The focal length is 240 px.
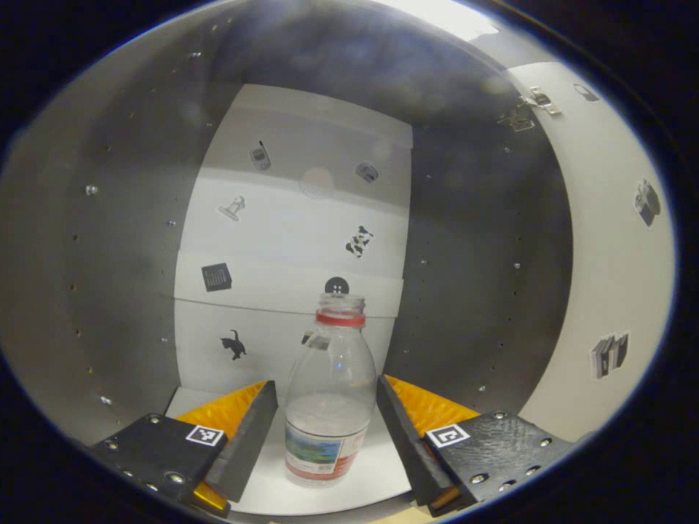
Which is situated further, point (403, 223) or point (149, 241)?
point (403, 223)

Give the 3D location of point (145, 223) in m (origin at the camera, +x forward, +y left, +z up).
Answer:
(0.155, 0.192, 0.044)

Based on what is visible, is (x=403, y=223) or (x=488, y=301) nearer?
(x=488, y=301)

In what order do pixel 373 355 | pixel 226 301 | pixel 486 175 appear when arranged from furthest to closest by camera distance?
pixel 373 355 → pixel 226 301 → pixel 486 175

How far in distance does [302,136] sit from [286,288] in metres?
0.289

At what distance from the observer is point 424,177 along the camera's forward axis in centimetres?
38.5

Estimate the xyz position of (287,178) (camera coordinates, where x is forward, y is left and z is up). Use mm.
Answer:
(329, 92, 147)

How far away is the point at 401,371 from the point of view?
13.52 inches

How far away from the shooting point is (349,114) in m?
0.374

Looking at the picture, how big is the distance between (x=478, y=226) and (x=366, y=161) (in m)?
0.236

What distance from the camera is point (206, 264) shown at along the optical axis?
28.1cm

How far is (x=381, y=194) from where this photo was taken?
15.53 inches

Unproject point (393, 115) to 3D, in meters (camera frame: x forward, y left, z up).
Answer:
(0.392, -0.101, 0.349)

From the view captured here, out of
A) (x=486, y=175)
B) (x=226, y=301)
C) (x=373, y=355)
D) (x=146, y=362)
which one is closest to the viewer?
(x=146, y=362)

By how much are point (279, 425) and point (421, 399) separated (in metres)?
0.256

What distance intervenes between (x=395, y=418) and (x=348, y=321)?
0.068 metres

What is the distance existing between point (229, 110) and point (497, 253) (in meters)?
0.476

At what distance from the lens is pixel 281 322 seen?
0.322 m

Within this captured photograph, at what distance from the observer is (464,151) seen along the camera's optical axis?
11.41 inches

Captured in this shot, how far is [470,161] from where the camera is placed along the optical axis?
28.1cm

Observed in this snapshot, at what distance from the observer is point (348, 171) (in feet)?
1.217

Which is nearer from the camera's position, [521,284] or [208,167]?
[521,284]
